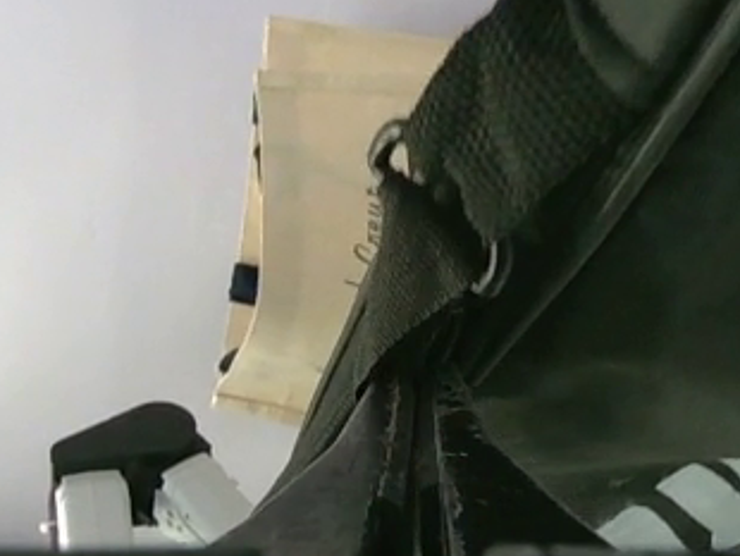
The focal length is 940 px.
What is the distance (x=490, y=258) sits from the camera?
13.6 cm

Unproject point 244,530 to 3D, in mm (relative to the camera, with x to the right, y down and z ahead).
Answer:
(-11, 22, 84)

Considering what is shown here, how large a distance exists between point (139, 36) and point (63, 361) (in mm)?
340

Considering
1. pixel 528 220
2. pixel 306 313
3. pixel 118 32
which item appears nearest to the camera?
pixel 528 220

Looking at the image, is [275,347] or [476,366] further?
[275,347]

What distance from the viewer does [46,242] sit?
923 mm

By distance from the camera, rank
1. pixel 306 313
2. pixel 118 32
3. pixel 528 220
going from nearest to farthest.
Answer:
pixel 528 220, pixel 306 313, pixel 118 32

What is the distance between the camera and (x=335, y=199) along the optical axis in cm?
62.7

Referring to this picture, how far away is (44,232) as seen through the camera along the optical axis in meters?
0.920

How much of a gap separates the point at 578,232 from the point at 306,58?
560mm

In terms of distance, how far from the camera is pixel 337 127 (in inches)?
25.30

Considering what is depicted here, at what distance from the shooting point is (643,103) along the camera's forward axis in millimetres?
126

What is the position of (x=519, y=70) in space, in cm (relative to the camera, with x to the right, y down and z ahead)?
(2.1, -2.9, 13.0)

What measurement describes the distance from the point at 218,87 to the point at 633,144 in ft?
2.559

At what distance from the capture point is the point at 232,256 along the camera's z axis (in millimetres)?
933

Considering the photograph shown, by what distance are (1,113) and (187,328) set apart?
0.268 m

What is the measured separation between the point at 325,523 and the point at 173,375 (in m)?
0.921

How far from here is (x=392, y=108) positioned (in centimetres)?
65.6

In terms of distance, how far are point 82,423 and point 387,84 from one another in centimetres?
54.1

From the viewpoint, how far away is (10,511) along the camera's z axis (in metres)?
1.034

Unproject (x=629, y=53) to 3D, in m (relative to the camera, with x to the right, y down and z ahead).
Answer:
(0.035, -0.031, 0.125)

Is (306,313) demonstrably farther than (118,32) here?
No
